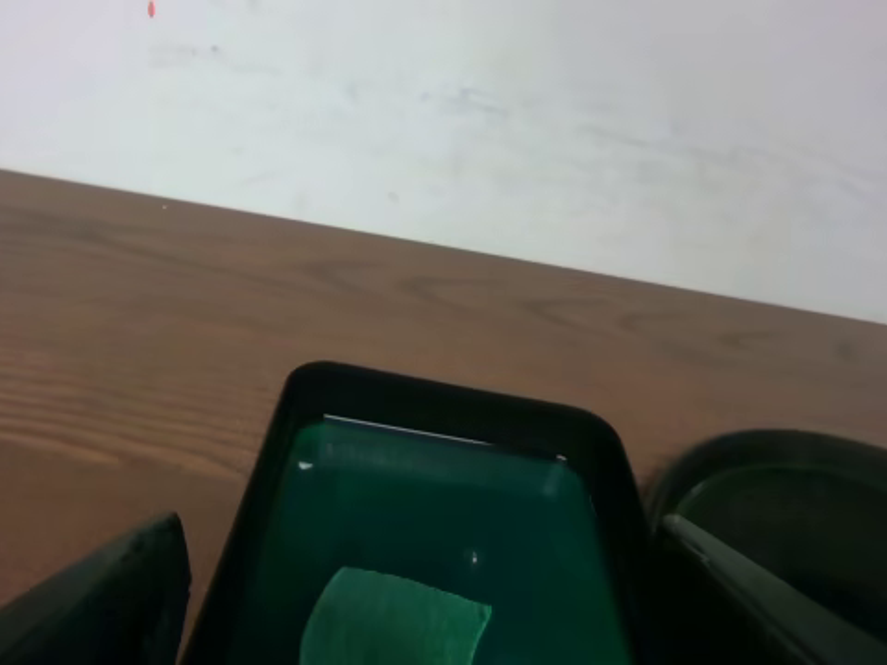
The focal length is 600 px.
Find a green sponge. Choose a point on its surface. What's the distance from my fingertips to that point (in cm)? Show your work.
Where the fingertips would meet: pixel (412, 545), depth ≈ 9.5 cm
Green sponge: pixel (390, 621), depth ≈ 22.9 cm
Ahead = object depth - fingertip depth = 22.9 - 9.5 = 13.4 cm
Right of the fingertips ≈ -1.0 cm
Down from the fingertips ≈ 7.7 cm
Total distance = √(ahead² + right² + down²) = √(13.4² + (-1.0)² + 7.7²) = 15.5 cm
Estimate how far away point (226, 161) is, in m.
0.563
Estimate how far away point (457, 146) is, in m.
0.566
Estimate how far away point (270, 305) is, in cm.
46.2
